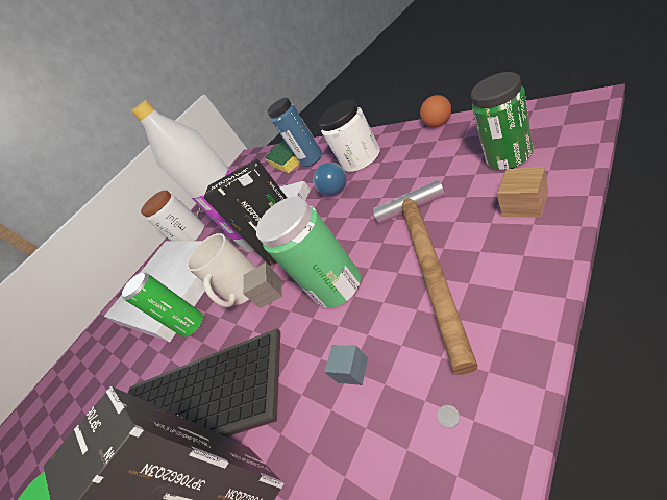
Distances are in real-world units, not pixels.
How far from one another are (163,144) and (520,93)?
1.709 ft

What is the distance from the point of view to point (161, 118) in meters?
0.555

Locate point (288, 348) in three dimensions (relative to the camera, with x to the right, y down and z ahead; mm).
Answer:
(-64, 140, 497)

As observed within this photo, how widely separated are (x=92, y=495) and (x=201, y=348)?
35.3 cm

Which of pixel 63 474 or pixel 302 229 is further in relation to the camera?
pixel 302 229

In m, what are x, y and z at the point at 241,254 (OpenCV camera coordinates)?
(-0.159, 0.008, 0.605)

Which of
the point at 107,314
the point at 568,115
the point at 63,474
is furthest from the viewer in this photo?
the point at 107,314

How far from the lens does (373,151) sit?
69.2 cm

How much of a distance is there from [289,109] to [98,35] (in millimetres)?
2186

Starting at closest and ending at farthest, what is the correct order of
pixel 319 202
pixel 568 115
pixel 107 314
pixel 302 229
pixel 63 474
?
pixel 63 474 → pixel 302 229 → pixel 568 115 → pixel 319 202 → pixel 107 314

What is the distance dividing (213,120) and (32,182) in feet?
5.925

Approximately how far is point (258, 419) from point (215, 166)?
409 mm

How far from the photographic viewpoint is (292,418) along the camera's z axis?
1.385 ft

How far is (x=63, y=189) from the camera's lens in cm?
221.8

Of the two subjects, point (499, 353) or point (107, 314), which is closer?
point (499, 353)

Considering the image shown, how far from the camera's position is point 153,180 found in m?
0.944

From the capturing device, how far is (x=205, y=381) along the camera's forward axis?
0.510m

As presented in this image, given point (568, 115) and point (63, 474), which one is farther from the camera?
point (568, 115)

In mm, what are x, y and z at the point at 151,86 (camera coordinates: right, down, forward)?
(-1239, -1111, 2382)

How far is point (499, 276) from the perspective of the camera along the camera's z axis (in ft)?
1.344

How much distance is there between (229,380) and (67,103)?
2454 mm

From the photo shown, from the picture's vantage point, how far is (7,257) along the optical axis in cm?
213.3

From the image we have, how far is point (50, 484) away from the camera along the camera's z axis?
0.259 m
